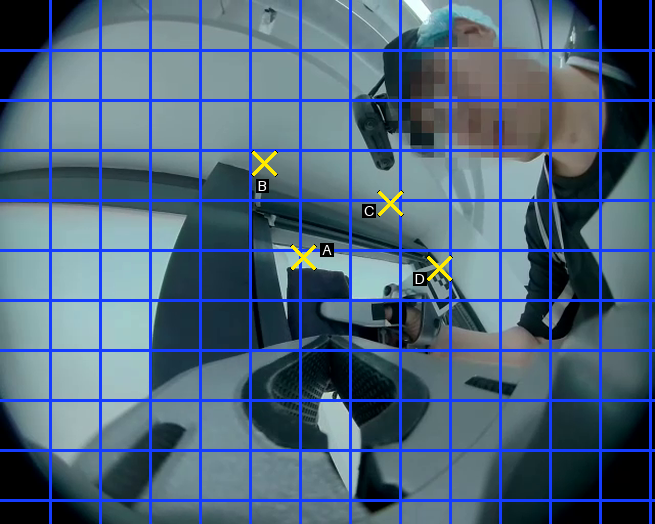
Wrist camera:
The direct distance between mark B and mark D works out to 15.2 in.
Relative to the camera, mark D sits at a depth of 8.0 in.
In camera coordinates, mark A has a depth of 15.4 in.
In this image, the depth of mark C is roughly 19.6 in.
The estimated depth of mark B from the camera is 11.3 in.
